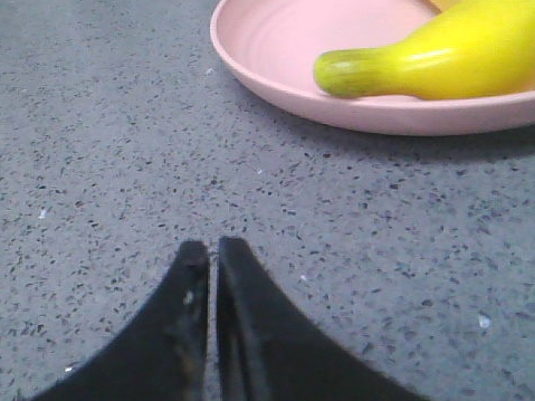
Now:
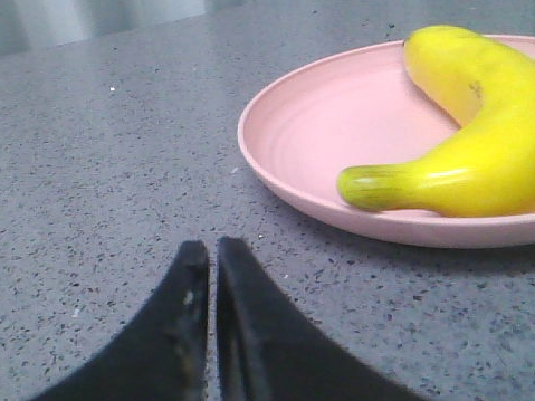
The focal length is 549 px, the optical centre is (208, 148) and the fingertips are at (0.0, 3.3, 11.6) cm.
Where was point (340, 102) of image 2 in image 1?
out of view
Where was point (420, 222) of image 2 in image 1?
[399, 108]
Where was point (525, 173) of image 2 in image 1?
[512, 51]
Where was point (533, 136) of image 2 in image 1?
[522, 12]
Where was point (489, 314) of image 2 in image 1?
[468, 199]
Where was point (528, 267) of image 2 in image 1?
[510, 153]
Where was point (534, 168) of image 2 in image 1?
[522, 44]
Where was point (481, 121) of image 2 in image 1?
[468, 0]
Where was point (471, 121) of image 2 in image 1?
[457, 3]
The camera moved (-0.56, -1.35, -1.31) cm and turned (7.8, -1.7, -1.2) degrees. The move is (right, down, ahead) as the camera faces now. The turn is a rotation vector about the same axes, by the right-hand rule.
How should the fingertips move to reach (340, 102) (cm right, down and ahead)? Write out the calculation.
In image 1: out of view, so can't triangulate
Estimated depth ≈ 35.1 cm
Right of the camera = (x - centre x) * depth / focal length = (340 - 208) * 35.1 / 549 = 8.4 cm
Down from the camera = (y - centre y) * depth / focal length = (102 - 148) * 35.1 / 549 = -2.9 cm
From the fingertips = (right, down, depth) - fingertips = (8.4, -2.9, 35.1) - (0.0, 3.3, 11.6) = (8.4, -6.2, 23.5) cm
Between the fingers? no
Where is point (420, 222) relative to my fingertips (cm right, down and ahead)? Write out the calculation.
In image 1: (399, 108)
Lens distortion: small
Corrected for the turn = (399, 108) rotated by (-7.8, 1.7, 1.2) degrees = (417, 187)
Shift in y = 187 - 222 = -35 px
Pixels from centre = 187 - 148 = 39 px
Depth = (focal length * move down - pixels from centre * move ahead) / shift = (549 * (-1.35) - 39 * (-1.31)) / (-35) = (-741.15 - (-51.09)) / (-35) = -690.06 / (-35) = 19.7 cm
Right of the camera = (x - centre x) * depth / focal length = (420 - 208) * 19.7 / 549 = 7.6 cm
Down from the camera = (y - centre y) * depth / focal length = (222 - 148) * 19.7 / 549 = 2.7 cm
From the fingertips = (right, down, depth) - fingertips = (7.6, 2.7, 19.7) - (0.0, 3.3, 11.6) = (7.6, -0.6, 8.1) cm
Between the fingers? no
